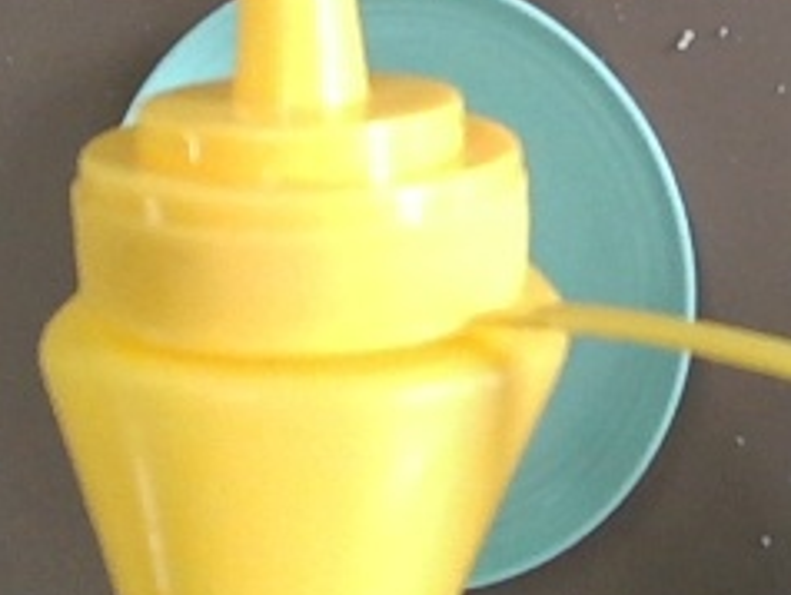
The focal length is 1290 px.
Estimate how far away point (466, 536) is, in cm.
10.2
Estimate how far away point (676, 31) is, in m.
0.39
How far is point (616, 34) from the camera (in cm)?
39.1
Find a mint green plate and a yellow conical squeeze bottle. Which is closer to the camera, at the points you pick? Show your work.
Mint green plate: at (609, 224), depth ~ 39.0 cm
Yellow conical squeeze bottle: at (294, 417), depth ~ 9.5 cm
Compare the depths: 9.5 < 39.0
Answer: yellow conical squeeze bottle
